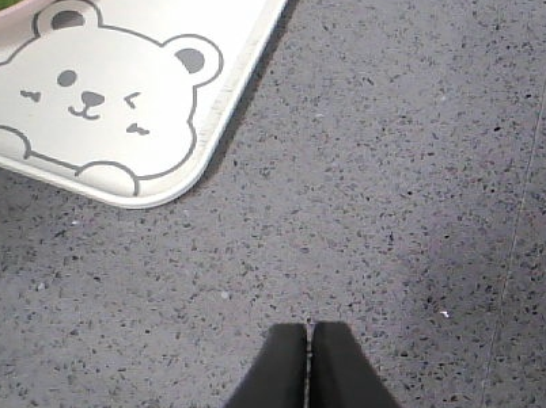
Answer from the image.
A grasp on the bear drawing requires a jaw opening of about 4.1in.
